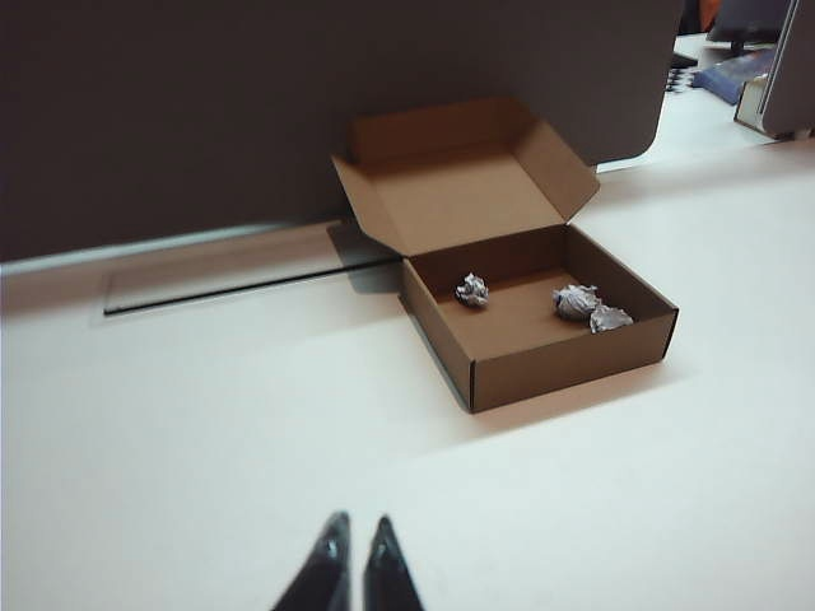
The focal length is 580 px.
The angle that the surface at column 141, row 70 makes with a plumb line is 4 degrees.
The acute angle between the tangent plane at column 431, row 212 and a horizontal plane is 13 degrees.
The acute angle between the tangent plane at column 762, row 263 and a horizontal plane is 0 degrees.
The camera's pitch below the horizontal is 36 degrees.
